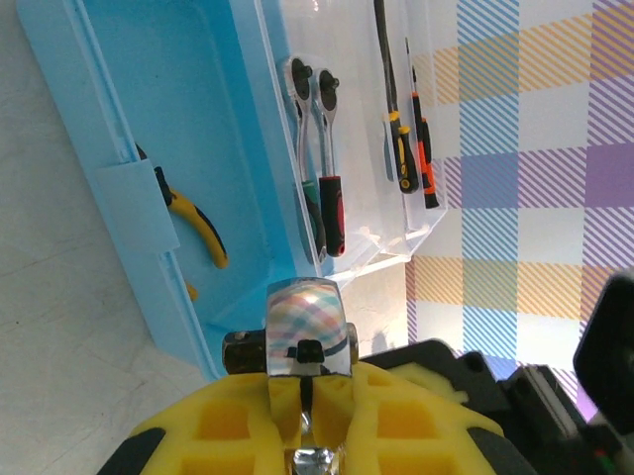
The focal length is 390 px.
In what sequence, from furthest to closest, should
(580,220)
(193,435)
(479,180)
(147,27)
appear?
(479,180) → (580,220) → (147,27) → (193,435)

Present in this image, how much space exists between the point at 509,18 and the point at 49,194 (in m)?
0.642

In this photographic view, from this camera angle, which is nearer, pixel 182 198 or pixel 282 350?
pixel 282 350

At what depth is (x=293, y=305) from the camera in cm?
6.9

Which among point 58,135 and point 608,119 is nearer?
point 58,135

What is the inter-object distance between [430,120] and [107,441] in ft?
1.295

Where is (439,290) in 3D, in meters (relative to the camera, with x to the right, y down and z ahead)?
(0.236, 0.095, 0.716)

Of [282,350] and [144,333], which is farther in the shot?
[144,333]

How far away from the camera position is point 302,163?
0.936 feet

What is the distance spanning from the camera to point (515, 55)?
57.7 centimetres

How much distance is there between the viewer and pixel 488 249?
651 millimetres

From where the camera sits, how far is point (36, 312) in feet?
0.744

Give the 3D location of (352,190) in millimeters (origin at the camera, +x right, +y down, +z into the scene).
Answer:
(35, -41, 334)

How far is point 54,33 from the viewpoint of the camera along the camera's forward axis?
18.9 centimetres

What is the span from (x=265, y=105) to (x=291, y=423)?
0.228m

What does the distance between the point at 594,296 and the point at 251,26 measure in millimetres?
610

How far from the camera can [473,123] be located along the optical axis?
629 millimetres

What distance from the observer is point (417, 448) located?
5.7 centimetres

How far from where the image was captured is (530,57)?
56.6cm

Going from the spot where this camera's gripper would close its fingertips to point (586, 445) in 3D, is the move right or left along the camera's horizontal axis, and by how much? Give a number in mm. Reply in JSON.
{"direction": "right", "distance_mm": 79}

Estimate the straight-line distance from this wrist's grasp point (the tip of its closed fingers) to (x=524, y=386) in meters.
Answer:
0.080

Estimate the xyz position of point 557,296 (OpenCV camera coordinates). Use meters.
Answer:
(0.385, 0.090, 0.604)

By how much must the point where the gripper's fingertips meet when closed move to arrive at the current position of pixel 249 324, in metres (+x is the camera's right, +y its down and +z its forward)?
(-0.051, 0.034, 0.222)

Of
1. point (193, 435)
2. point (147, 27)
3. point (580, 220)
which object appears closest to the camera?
point (193, 435)

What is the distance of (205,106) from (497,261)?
53.8 centimetres

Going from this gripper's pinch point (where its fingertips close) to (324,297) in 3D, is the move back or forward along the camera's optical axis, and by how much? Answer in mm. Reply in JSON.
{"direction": "back", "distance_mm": 21}

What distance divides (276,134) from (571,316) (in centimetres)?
57.5
